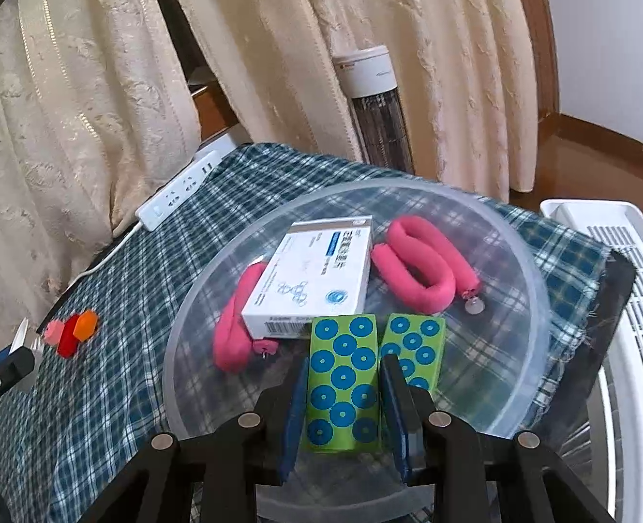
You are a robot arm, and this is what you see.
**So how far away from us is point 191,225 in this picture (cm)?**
39.1 cm

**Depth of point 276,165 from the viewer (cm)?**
43.0 cm

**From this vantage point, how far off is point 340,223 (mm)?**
214 mm

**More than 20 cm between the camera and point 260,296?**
no

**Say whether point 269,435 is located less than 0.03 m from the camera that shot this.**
no

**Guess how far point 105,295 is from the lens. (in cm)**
36.8 cm

